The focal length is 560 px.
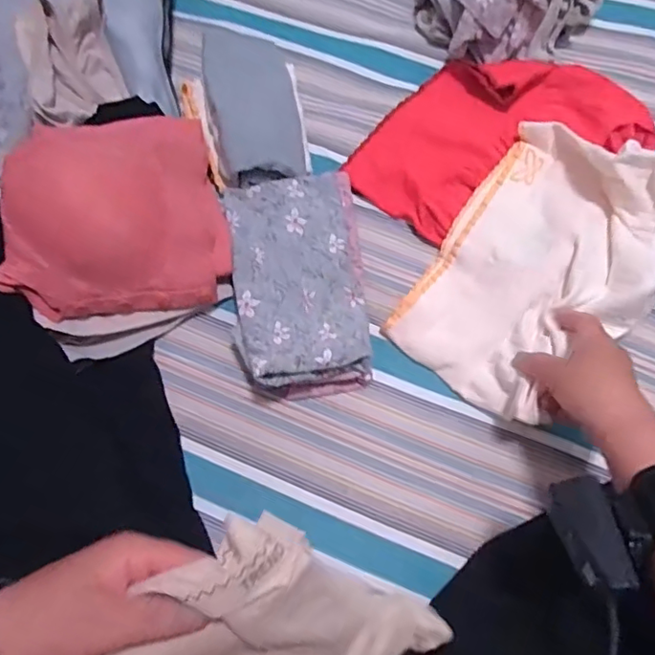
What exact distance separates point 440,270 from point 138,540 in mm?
364

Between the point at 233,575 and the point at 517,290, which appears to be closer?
the point at 233,575

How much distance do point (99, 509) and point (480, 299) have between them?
1.245 feet

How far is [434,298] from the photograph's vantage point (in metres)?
0.54

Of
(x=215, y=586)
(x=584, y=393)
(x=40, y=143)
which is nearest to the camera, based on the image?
(x=215, y=586)

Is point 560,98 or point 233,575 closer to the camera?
point 233,575

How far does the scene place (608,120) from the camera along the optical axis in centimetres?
60.2

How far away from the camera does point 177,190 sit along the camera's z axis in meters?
0.51

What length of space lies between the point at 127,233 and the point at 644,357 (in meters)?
0.50

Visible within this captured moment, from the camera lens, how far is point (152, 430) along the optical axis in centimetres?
48.8

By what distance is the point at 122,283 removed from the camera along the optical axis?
499 mm

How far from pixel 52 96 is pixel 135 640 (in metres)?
0.51

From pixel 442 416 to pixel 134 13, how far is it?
1.715 ft

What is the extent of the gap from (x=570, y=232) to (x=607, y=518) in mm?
282

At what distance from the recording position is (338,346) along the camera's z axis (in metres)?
0.48

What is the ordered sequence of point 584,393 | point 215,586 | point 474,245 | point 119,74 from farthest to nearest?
point 119,74
point 474,245
point 584,393
point 215,586

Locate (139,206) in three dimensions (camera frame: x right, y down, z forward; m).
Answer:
(-0.161, -0.104, 0.484)

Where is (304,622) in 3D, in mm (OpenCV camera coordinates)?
(-12, 159, 302)

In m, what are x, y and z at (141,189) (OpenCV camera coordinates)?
(-0.160, -0.118, 0.487)

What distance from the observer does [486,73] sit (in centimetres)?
62.0

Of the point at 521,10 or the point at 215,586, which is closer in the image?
the point at 215,586

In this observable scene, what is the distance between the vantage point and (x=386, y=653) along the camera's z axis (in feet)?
1.26

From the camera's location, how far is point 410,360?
0.52 metres
